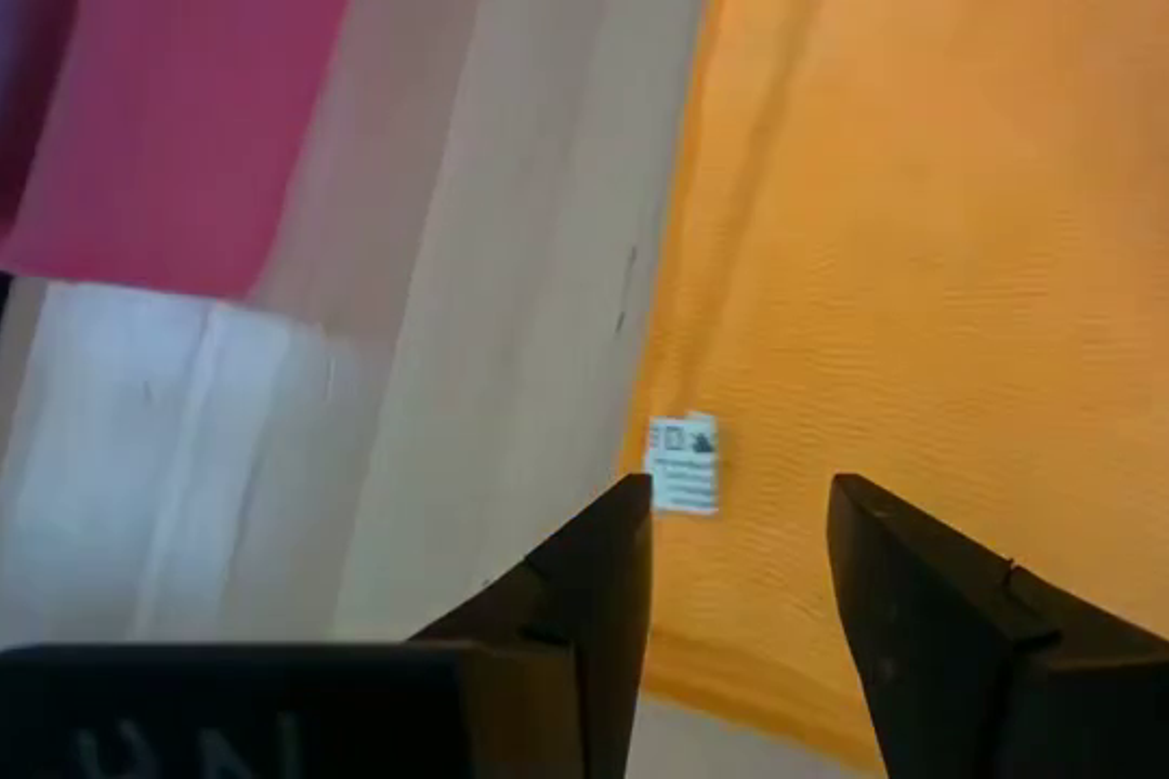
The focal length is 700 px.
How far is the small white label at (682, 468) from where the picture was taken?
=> approximately 163 millimetres
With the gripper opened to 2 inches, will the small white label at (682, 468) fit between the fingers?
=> yes
